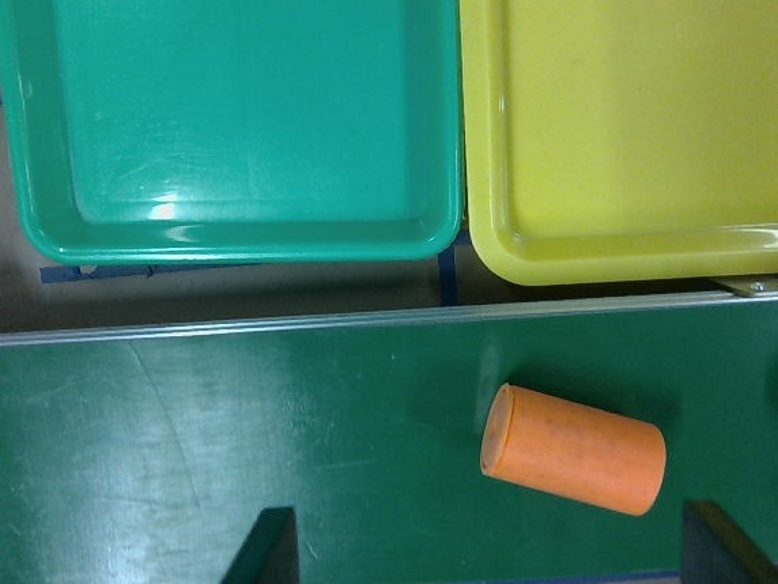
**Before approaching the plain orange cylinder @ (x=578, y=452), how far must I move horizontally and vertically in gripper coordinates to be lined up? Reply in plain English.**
Go 56mm to the right and 38mm down.

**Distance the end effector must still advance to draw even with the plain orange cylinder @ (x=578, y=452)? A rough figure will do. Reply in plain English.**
Roughly 146mm ahead of the tips.

